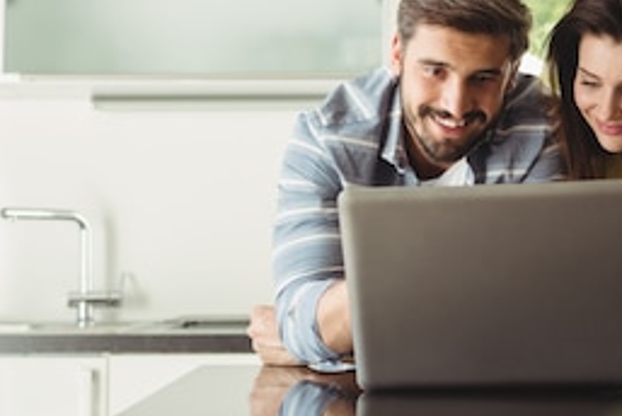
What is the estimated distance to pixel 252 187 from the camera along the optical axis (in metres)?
3.81

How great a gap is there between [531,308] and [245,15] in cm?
224

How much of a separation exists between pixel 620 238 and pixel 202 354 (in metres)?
1.87

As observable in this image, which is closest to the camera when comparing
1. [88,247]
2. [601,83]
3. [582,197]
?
[582,197]

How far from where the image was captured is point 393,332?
4.83ft

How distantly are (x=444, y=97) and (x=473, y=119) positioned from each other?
2.7 inches

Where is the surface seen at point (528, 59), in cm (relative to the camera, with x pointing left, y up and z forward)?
(-58, 40, 364)

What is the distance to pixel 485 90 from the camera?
7.26ft

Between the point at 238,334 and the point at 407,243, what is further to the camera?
the point at 238,334

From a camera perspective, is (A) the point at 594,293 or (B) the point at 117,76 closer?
(A) the point at 594,293

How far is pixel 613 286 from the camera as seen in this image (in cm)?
138

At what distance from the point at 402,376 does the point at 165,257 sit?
2384mm

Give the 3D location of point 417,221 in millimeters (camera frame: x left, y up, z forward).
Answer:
(-110, -14, 1422)

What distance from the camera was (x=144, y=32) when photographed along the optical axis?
354 cm

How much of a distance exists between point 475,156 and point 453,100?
17 centimetres

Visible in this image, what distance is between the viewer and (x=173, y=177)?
3825 mm

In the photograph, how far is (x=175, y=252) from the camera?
3830 mm

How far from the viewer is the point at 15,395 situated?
3.19 metres

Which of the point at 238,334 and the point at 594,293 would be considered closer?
the point at 594,293

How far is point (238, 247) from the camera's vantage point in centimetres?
382

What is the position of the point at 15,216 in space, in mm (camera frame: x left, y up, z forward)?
(748, -18, 3625)

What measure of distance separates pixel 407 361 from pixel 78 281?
245 centimetres

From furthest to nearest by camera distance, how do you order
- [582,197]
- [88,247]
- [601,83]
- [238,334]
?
[88,247] → [238,334] → [601,83] → [582,197]
